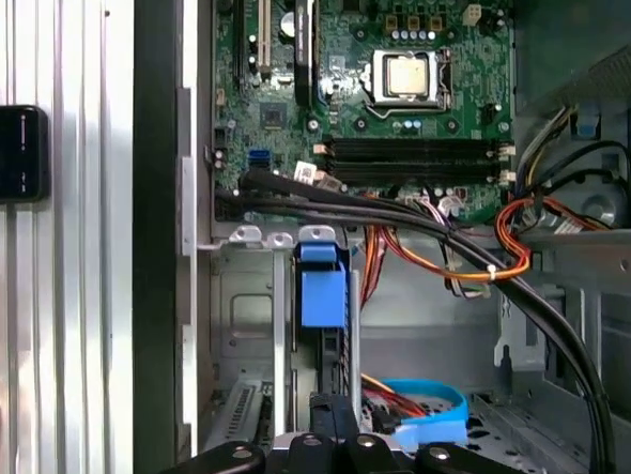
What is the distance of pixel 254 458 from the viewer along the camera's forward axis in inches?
3.92

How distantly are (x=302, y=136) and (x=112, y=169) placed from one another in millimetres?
165

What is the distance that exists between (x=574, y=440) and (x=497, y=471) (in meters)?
0.231

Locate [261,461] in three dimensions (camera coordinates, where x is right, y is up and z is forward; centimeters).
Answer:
(-1.3, -5.4, 10.0)

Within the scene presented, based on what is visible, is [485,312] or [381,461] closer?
[381,461]

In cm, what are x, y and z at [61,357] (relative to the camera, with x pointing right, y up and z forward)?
(-21.7, -10.3, 35.1)

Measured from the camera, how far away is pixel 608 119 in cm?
36.7

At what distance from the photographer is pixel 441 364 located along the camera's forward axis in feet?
1.187

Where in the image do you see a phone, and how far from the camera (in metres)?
[6,154], 0.338 metres

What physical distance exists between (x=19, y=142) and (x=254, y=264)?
0.708 feet

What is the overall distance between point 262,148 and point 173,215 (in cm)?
17.3

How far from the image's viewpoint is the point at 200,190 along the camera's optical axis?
0.317 metres

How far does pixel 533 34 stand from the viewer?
34.0cm

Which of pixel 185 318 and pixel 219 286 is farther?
pixel 219 286

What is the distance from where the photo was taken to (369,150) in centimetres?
34.4

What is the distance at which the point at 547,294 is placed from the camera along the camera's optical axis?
1.176 feet

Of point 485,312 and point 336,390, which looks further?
point 485,312

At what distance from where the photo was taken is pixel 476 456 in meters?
0.104
